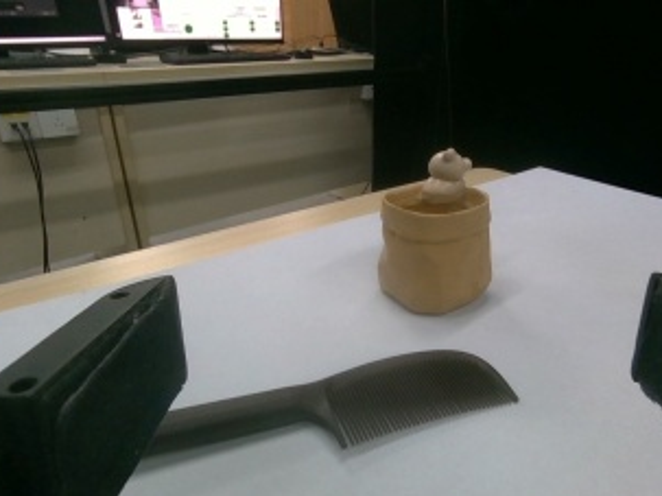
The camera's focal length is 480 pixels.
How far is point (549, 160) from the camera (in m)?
1.22
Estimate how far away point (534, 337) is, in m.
0.32
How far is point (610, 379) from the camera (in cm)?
28.2
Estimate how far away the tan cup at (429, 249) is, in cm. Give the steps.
Actual size ≈ 7.7 cm
Endpoints: (383, 249), (490, 249)
Apparent size = 490 − 383 = 107 px
Depth = focal length × actual size ÷ apparent size = 480 × 7.7 ÷ 107 = 34.5 cm
